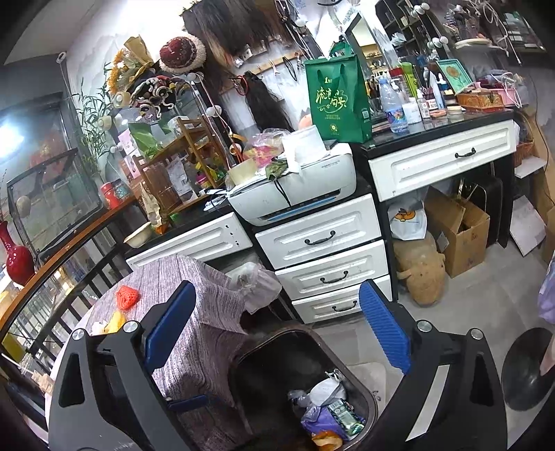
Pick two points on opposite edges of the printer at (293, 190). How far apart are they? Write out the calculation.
Physical size ≈ 39.5 cm
Edges: (238, 213), (354, 165)
Size in pixels = √((354 − 238)² + (213 − 165)²) = 126 px
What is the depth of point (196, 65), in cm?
72.9
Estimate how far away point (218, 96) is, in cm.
86.8
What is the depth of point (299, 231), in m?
0.729
